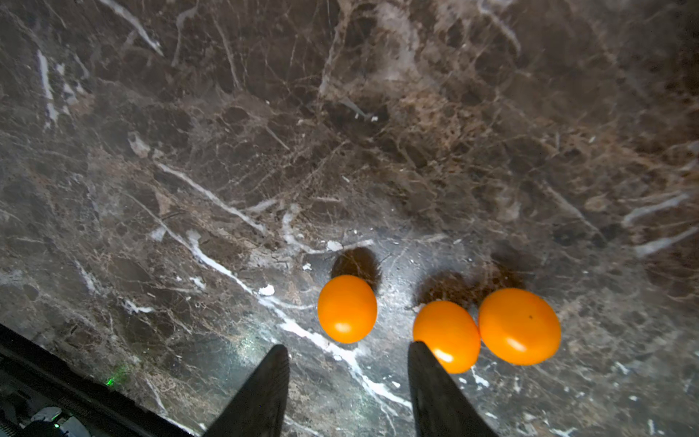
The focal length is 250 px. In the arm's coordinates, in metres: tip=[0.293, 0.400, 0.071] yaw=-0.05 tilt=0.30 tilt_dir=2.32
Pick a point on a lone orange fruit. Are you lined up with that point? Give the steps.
Lone orange fruit: at (348, 308)
Spot straight below the gripper: (363, 306)
Gap right in the picture ≈ -0.008 m
Gap up in the picture ≈ 0.001 m
Picture right, in the arm's axes = (cos(yaw), sin(yaw)) = (cos(-0.05), sin(-0.05)) = (0.999, -0.050)
Picture up, in the arm's axes = (-sin(yaw), cos(yaw)) = (0.050, 0.999)
Move = gap right × picture right + gap up × picture up = -0.008 × (0.999, -0.050) + 0.001 × (0.050, 0.999) = (-0.008, 0.001) m
Target = tip + move = (0.293, 0.400) + (-0.008, 0.001) = (0.285, 0.401) m
Distance to move = √((-0.008)² + 0.001²) = 0.008 m
Lined up (within 0.02 m)? 0.008 < 0.02, so yes
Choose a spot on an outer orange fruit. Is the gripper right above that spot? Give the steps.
Outer orange fruit: at (518, 326)
Spot straight below the gripper: (363, 306)
Gap right in the picture ≈ 0.070 m
Gap up in the picture ≈ 0.002 m
Picture right, in the arm's axes = (cos(yaw), sin(yaw)) = (cos(-0.05), sin(-0.05)) = (0.999, -0.050)
Picture up, in the arm's axes = (-sin(yaw), cos(yaw)) = (0.050, 0.999)
Move = gap right × picture right + gap up × picture up = 0.070 × (0.999, -0.050) + 0.002 × (0.050, 0.999) = (0.070, -0.002) m
Target = tip + move = (0.293, 0.400) + (0.070, -0.002) = (0.363, 0.398) m
Distance to move = √(0.070² + (-0.002)²) = 0.070 m
Lined up (within 0.02 m)? 0.070 ≥ 0.02, so no
